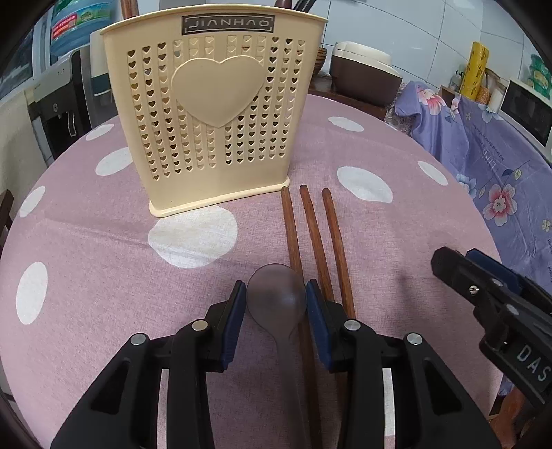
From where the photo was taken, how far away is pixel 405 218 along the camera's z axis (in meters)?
0.19

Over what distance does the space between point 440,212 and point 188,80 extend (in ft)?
0.96

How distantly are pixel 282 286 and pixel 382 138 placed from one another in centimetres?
35.2

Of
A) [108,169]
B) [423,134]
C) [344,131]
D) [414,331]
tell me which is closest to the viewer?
[414,331]

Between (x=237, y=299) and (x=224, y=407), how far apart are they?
0.210 ft

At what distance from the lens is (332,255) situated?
0.15 meters

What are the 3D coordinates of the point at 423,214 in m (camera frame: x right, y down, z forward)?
(0.170, -0.020, 0.202)

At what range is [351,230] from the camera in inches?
6.78

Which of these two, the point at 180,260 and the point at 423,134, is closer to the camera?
the point at 180,260

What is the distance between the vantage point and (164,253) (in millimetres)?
138

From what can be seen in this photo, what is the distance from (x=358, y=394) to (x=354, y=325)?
0.03m

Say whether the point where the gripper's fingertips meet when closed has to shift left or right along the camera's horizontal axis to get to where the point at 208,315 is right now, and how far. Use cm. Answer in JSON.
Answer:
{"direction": "left", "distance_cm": 3.1}

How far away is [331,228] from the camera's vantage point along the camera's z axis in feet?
0.55

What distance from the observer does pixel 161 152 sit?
0.401 ft

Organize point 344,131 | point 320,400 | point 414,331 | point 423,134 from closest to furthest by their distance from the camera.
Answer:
point 320,400
point 414,331
point 344,131
point 423,134

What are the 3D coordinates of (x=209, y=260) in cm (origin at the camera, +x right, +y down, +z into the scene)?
(-4.6, 2.0, 14.0)

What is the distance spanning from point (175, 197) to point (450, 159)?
0.84m

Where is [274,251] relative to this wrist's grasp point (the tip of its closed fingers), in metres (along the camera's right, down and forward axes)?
(-0.001, -0.021, 0.021)

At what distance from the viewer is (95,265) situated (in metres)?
0.12

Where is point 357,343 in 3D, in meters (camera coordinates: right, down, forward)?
(0.029, 0.041, 0.065)

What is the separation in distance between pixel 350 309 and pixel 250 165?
0.13 metres

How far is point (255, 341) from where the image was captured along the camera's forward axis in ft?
0.36

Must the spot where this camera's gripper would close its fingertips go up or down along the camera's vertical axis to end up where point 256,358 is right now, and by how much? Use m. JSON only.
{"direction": "down", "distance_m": 0.037}

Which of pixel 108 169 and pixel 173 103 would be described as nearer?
pixel 173 103

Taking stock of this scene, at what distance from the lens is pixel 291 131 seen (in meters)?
0.15

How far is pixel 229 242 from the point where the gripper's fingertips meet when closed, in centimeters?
4.8

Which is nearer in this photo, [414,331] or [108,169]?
[414,331]
